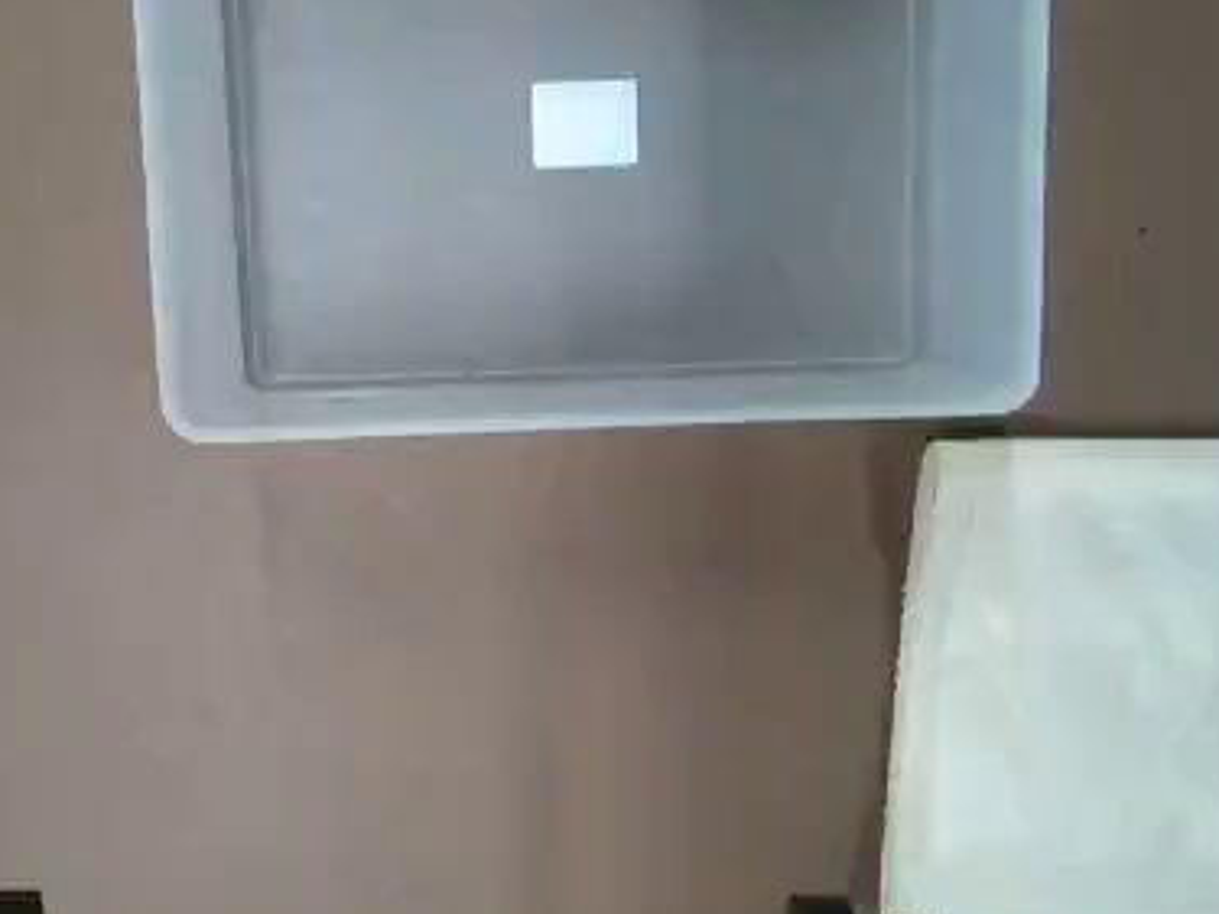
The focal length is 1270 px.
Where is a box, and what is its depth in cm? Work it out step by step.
Location: (186, 134)
Edge pixels: (141, 97), (1047, 59)
Apparent span = sqrt((1047 - 141)**2 + (97 - 59)**2) = 907 px
Physical span ~ 32.6 cm
Depth = focal length * physical span / apparent span = 1270 * 32.6 / 907 = 45.6 cm
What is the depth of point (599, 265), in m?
0.558
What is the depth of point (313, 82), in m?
0.547
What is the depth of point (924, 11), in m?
0.539
